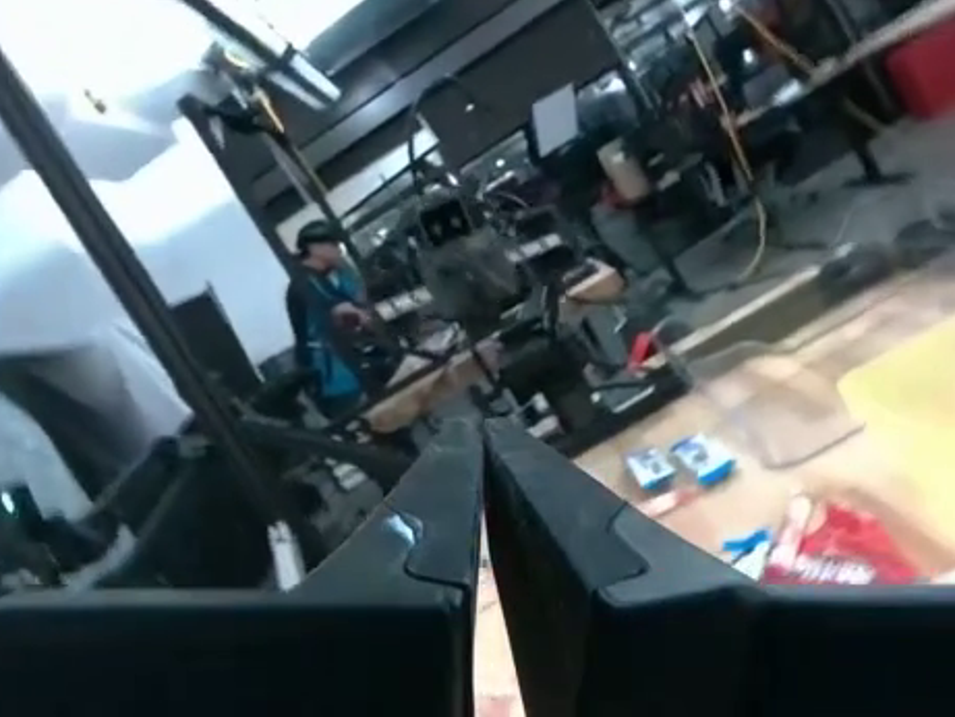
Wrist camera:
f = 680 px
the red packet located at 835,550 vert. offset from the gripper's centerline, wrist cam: 19.0 centimeters down.
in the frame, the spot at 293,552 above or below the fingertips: Below.
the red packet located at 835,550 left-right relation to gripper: Right.
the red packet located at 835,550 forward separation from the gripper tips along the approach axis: 21.9 centimeters.
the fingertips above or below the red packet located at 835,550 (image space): Above.
